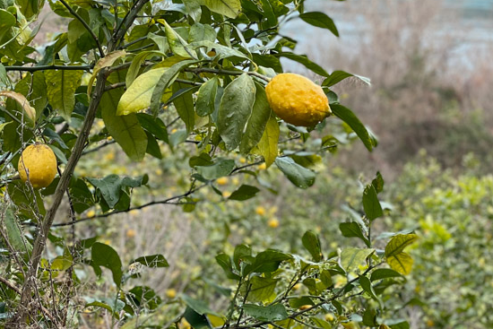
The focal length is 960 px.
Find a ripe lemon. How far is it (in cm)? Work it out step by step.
Pixel: (297, 99)
Endpoints: (267, 83), (327, 116)
Span in pixels = √((327 − 267)² + (116 − 83)²) = 68 px
Physical span ≈ 8.4 cm
Depth = focal length × physical span ÷ span in pixels = 960 × 8.4 ÷ 68 = 118.6 cm
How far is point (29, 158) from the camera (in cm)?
140.7
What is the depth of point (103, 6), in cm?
140.5
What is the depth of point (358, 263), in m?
1.495
